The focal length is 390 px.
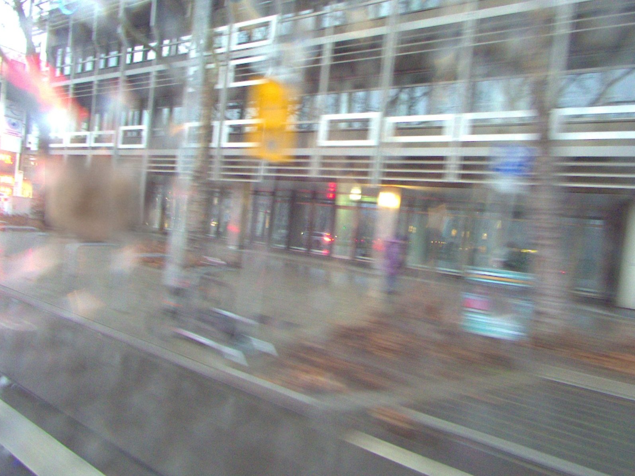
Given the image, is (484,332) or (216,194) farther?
(484,332)

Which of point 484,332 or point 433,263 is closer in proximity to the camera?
point 484,332

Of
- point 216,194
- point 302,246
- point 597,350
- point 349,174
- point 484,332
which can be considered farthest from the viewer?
point 302,246

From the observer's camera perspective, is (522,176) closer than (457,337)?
Yes

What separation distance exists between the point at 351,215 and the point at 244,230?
5.63 meters

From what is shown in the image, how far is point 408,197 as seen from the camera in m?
17.2

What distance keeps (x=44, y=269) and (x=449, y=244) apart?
1675cm

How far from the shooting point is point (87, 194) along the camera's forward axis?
6587 centimetres

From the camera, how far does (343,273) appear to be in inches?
552

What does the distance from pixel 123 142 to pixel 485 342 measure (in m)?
22.2

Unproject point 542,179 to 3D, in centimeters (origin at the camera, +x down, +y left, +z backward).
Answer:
(-96, -389, -675)

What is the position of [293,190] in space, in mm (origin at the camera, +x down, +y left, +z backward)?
(-2338, 1187, -20050)

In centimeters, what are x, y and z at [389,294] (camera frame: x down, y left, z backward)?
(144, -190, -1029)

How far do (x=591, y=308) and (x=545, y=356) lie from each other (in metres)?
7.35

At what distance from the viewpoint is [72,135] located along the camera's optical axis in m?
23.3

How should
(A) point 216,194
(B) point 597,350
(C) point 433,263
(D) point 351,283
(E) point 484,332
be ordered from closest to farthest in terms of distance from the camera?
(A) point 216,194 → (E) point 484,332 → (B) point 597,350 → (D) point 351,283 → (C) point 433,263

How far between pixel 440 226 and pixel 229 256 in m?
8.98

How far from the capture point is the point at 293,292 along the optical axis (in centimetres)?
935

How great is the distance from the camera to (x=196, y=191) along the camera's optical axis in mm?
11856

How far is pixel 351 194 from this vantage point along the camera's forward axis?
18.7 m

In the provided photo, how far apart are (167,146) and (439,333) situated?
1806 cm

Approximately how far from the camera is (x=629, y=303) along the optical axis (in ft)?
34.9

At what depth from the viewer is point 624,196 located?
36.1 feet
